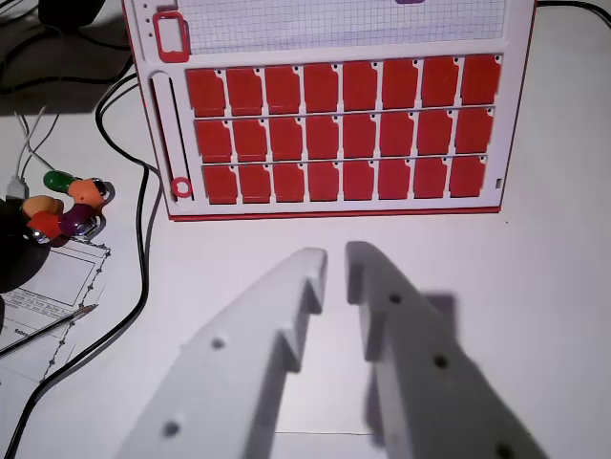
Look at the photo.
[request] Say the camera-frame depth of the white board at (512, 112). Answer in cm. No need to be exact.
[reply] Close to 27 centimeters.
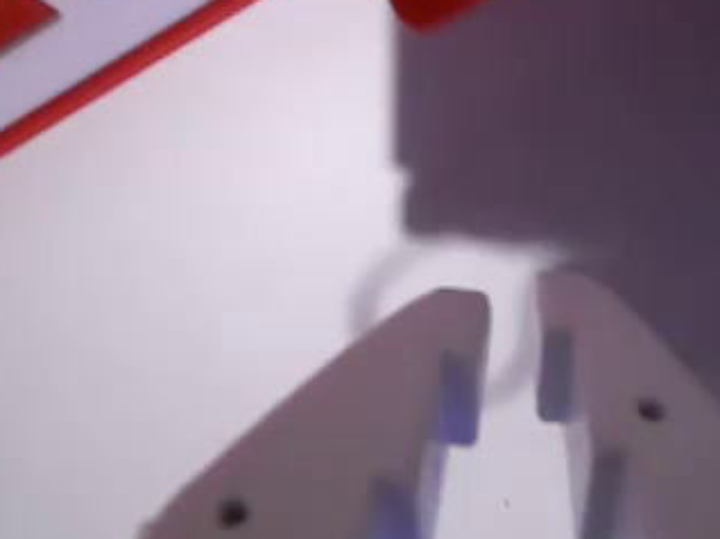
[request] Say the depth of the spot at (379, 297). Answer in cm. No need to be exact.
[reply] Close to 12 centimeters.
